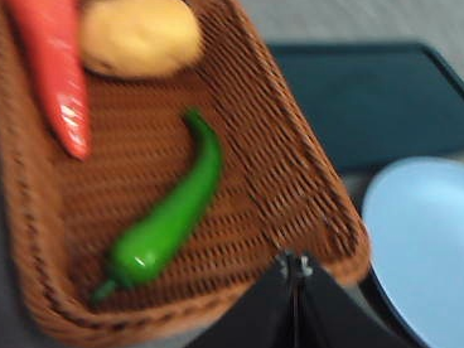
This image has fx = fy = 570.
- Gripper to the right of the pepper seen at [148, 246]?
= Yes
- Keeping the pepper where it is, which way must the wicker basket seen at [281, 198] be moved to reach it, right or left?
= left
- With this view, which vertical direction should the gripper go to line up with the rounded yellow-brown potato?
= up
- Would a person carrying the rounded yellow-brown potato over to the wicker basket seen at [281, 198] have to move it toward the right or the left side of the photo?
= right
